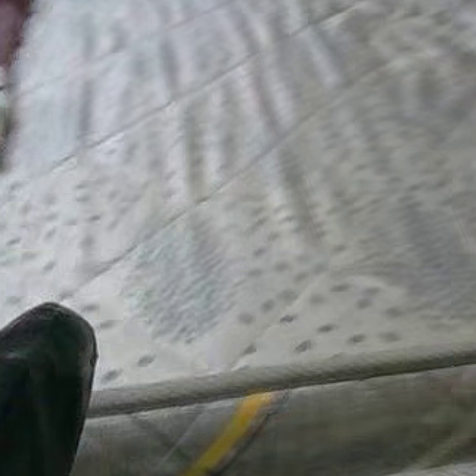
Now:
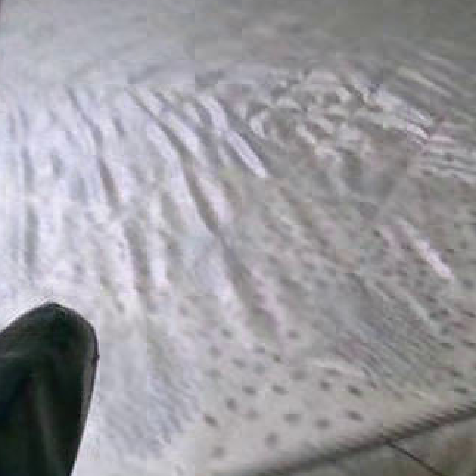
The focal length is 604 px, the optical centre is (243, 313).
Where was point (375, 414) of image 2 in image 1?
[408, 340]
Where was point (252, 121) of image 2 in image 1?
[328, 21]
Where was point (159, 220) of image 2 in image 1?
[219, 111]
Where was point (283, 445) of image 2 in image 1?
[313, 354]
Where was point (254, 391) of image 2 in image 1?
[292, 297]
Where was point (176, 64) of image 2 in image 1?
out of view
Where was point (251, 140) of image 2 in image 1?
[323, 42]
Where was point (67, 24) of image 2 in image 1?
out of view
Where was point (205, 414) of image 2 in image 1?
[240, 312]
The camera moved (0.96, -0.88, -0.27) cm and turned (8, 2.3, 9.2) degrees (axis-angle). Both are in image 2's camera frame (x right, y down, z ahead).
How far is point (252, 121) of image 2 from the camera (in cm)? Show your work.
Same point in image 1: (328, 21)
Lens distortion: small
Corrected for the turn = (328, 21) rotated by (-8, -2.3, -9.2) degrees = (261, 112)
Parallax in x = 261 - 252 = 9 px, too small to triangulate
Estimated depth ≈ 66.4 cm
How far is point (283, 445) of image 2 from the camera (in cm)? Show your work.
Same point in image 1: (313, 354)
Lens distortion: small
Corrected for the turn = (313, 354) rotated by (-8, -2.3, -9.2) degrees = (302, 429)
Parallax in x = 302 - 283 = 19 px
Pixels from centre = 302 - 243 = 59 px
Depth = (focal length × move right - pixels from centre × move ahead) / parallax = (604 × 0.96 - 59 × (-0.27)) / 19 = (579.84 - (-15.93)) / 19 = 595.77 / 19 = 31.4 cm
